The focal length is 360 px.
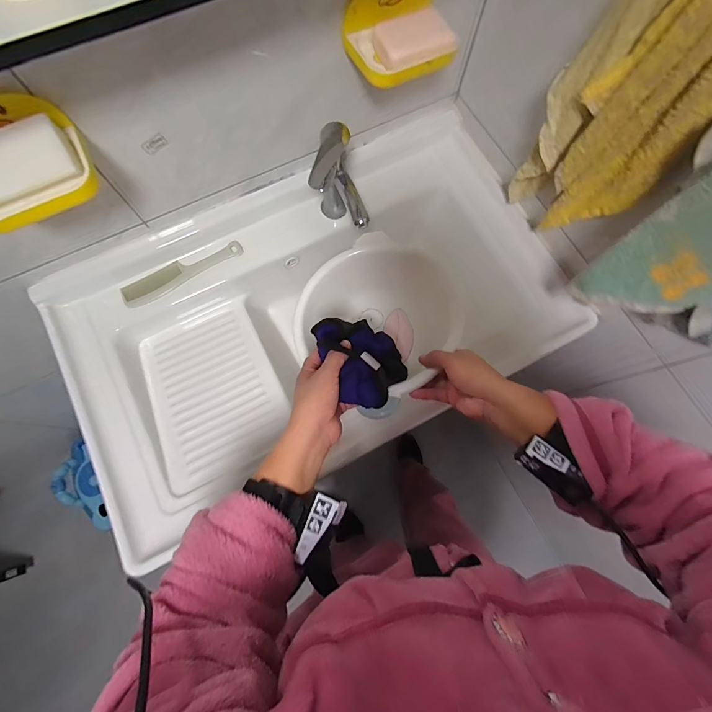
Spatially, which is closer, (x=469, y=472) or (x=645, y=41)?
(x=645, y=41)

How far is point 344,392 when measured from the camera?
43.5cm

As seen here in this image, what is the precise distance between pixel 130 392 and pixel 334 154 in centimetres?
49.1

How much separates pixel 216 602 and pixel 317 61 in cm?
66.7

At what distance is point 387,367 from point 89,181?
41.4 centimetres

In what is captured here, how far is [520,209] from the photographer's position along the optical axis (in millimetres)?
661

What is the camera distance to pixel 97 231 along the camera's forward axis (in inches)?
22.29

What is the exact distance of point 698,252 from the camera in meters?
0.357

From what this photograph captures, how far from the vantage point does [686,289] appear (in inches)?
15.27

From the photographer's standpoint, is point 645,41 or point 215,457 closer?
point 645,41

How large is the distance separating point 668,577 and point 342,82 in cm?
72.0

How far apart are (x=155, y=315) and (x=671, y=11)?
779mm

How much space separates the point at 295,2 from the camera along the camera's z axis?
0.452 m

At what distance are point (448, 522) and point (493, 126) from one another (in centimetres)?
77.3

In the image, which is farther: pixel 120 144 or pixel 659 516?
pixel 120 144

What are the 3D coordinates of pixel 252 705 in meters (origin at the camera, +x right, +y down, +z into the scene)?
(-0.060, 0.204, 0.211)

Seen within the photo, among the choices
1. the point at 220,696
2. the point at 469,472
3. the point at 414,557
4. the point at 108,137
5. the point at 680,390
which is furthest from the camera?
the point at 469,472

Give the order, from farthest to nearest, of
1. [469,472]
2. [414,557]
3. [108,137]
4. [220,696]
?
1. [469,472]
2. [108,137]
3. [414,557]
4. [220,696]

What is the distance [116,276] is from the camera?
0.651 m

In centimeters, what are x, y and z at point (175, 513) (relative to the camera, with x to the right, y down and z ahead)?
(-27.5, 24.0, 55.1)

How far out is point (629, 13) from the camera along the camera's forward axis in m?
0.346

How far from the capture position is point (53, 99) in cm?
39.0

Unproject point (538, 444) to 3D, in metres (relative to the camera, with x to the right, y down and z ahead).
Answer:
(0.182, 0.088, 0.360)
